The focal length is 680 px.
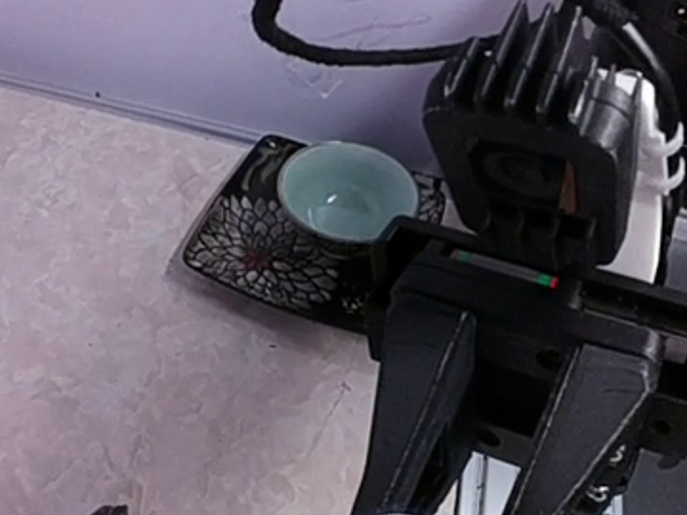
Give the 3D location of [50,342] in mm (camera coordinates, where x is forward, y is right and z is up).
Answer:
(502, -233, -69)

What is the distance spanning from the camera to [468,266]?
0.169 meters

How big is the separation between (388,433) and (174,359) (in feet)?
1.274

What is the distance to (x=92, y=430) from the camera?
0.460m

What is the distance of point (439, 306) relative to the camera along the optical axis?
0.163 meters

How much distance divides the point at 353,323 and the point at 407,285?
1.235 ft

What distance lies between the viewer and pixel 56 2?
2.312 ft

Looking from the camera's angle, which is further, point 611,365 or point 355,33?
point 355,33

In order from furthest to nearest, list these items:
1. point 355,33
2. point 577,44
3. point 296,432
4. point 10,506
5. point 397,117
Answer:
point 397,117 > point 355,33 > point 296,432 > point 10,506 > point 577,44

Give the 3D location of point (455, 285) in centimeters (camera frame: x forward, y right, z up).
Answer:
(16.5, 2.7, -0.7)

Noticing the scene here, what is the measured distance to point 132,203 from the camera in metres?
0.612

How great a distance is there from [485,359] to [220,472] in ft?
1.099

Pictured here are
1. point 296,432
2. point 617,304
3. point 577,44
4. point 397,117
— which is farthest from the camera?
point 397,117

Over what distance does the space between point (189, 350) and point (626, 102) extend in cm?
46.3

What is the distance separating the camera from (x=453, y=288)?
0.164 meters

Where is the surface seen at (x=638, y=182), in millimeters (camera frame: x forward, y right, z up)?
(137, 64, 16)

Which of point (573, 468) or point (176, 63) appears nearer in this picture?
point (573, 468)

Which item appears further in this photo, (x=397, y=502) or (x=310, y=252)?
(x=310, y=252)

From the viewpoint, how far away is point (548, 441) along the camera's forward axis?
13.7 cm

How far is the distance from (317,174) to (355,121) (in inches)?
6.99

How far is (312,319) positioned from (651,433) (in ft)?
1.262

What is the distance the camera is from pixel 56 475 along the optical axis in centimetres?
43.2

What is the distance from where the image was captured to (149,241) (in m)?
0.585
